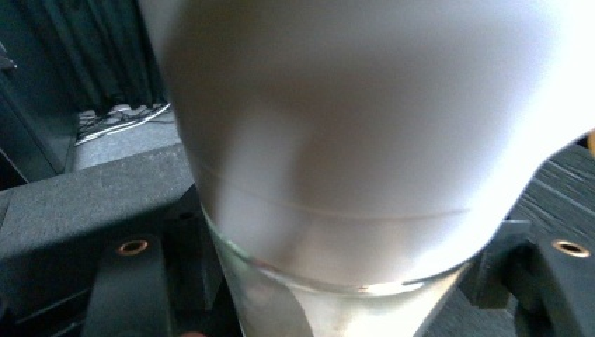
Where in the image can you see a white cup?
[351,141]

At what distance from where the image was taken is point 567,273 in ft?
0.200

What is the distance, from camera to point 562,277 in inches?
2.36

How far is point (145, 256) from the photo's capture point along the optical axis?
0.212 ft

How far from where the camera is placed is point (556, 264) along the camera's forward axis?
0.063m

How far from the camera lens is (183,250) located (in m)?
0.079
